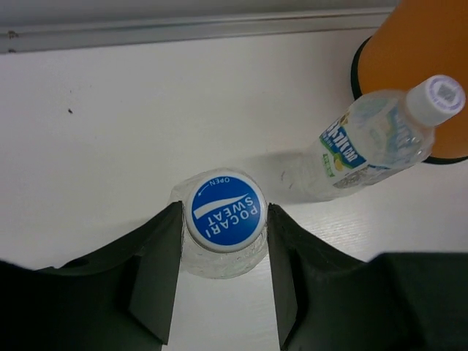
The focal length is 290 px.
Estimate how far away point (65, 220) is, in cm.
31.0
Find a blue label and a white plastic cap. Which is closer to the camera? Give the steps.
Blue label: pixel (227, 208), depth ~ 13.3 cm
White plastic cap: pixel (436, 100), depth ~ 18.3 cm
Compare the depths: 13.3 < 18.3
Closer to the camera: blue label
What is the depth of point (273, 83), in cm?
40.1
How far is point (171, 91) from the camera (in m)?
0.375
